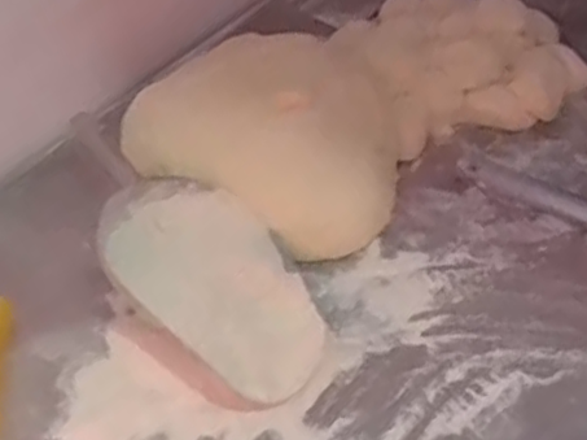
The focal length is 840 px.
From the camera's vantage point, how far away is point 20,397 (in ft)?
2.042

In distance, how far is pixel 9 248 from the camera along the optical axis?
2.483 feet

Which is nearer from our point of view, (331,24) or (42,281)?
(42,281)

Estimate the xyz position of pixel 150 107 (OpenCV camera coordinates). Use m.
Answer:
(-0.131, -0.104, 0.783)

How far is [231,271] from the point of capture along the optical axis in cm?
66.7

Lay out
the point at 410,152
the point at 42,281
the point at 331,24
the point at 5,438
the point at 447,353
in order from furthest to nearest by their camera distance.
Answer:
1. the point at 331,24
2. the point at 410,152
3. the point at 42,281
4. the point at 447,353
5. the point at 5,438

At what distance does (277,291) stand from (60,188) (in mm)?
259

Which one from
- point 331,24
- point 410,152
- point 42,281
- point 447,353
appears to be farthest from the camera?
point 331,24

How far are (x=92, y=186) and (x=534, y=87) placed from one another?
0.449 meters

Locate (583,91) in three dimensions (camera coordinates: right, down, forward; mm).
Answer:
(314, -139, 898)

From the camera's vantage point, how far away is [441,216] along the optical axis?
769 mm

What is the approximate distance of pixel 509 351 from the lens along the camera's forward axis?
2.165ft

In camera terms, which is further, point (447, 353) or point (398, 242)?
point (398, 242)

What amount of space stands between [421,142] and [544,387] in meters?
0.289

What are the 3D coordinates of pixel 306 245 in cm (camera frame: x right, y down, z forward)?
(1.1, 2.2, 71.5)

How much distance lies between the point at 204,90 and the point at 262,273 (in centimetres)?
19.9

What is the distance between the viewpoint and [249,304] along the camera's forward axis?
64.0 cm

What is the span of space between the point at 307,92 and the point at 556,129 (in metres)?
0.288

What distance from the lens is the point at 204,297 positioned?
2.097 ft

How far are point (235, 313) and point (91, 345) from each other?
120mm

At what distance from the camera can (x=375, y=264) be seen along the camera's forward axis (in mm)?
727

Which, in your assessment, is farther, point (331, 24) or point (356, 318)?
point (331, 24)

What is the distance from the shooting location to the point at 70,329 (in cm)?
67.4
